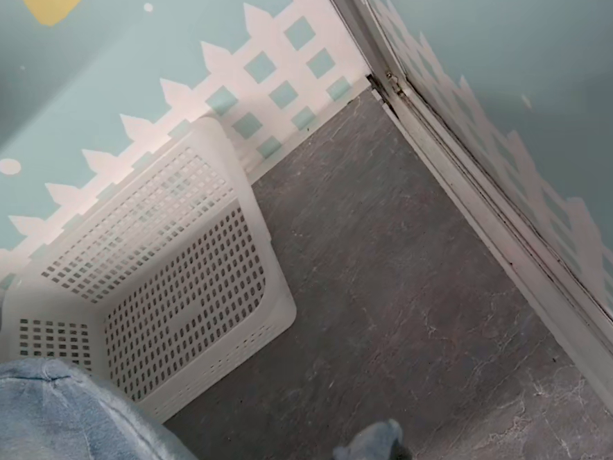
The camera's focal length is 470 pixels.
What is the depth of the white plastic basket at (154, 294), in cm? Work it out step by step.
Actual size ~ 25.5 cm
Opposite edges: (87, 212), (218, 379)
Apparent size = sqrt((218 - 87)**2 + (379 - 212)**2) = 212 px
Distance from the camera = focal length * actual size / apparent size = 470 * 25.5 / 212 = 56.5 cm
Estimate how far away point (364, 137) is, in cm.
56.8
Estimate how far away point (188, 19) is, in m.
0.484
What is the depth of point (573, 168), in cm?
24.4
